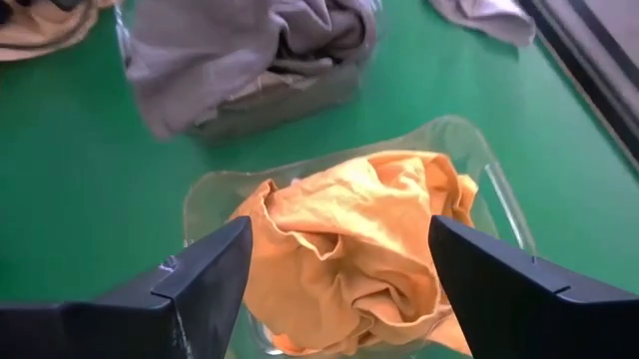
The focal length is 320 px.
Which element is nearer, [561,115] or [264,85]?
[264,85]

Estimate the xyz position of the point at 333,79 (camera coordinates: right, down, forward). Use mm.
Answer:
(18, -113, 363)

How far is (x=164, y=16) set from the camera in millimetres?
310

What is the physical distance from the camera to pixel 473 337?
0.08 meters

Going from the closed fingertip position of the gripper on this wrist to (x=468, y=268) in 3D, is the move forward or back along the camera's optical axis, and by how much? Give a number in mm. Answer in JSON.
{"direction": "back", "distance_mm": 24}

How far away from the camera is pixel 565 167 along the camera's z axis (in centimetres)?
37.6

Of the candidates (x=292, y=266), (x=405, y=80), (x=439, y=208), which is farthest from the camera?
(x=405, y=80)

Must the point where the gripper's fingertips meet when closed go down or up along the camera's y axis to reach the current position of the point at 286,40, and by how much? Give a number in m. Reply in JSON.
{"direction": "up", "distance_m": 0.150}

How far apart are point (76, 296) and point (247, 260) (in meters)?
0.36

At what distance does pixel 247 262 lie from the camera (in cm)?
9.7

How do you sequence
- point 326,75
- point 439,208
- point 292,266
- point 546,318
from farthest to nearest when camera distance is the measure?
point 326,75
point 439,208
point 292,266
point 546,318

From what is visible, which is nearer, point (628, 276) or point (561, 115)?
point (628, 276)

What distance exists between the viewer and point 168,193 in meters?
0.38

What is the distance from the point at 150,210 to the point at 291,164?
173 millimetres

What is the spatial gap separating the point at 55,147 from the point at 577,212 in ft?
2.07

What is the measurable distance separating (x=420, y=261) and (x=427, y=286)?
0.02m

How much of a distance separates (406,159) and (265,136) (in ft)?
0.61

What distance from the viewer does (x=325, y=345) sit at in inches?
9.92

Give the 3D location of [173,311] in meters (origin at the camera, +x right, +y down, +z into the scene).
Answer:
(-0.025, 0.023, 0.056)

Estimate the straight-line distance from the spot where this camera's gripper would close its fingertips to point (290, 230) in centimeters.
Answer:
13.6

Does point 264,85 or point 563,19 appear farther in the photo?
point 563,19

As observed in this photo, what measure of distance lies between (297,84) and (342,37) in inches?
2.60

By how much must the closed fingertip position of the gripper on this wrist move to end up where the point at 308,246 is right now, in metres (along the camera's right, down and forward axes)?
(-0.017, 0.029, 0.121)

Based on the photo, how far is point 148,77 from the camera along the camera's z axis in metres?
0.28

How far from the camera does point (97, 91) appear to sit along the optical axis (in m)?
0.43

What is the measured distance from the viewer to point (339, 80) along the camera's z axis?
368 millimetres

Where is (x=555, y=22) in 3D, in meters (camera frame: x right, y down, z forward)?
(0.316, -0.209, 0.426)
